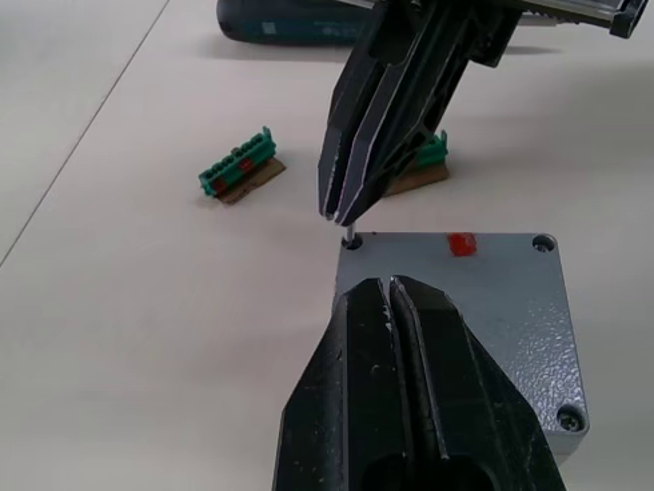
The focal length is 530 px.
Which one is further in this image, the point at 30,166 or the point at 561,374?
the point at 30,166

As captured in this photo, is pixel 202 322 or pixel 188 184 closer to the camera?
pixel 202 322

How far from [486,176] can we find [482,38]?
11.5 cm

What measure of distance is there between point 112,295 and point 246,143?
106 mm

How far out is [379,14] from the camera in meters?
0.165

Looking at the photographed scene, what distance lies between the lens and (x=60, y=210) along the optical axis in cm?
30.0

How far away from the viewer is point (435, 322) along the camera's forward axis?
75mm

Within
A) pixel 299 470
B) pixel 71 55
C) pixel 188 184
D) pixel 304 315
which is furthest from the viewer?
pixel 71 55

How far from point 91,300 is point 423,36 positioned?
19.9 centimetres

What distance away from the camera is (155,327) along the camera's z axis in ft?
0.798

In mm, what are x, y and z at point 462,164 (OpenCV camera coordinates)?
(74, -44, 283)

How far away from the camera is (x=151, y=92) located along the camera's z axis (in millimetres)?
357

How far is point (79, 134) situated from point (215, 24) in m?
0.133

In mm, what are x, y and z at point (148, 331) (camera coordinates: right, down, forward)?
(-83, 40, 242)

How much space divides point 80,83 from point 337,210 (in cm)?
29.1

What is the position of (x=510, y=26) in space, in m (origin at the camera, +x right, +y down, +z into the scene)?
(0.061, -0.073, 0.171)

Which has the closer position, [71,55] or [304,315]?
[304,315]

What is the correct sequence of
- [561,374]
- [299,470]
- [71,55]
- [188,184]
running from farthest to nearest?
1. [71,55]
2. [188,184]
3. [561,374]
4. [299,470]

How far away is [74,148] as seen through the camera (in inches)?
13.14

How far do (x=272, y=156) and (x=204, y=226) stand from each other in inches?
2.23

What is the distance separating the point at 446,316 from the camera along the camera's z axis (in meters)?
0.076

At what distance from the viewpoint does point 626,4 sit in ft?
0.423

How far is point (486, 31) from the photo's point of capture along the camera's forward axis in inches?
6.62
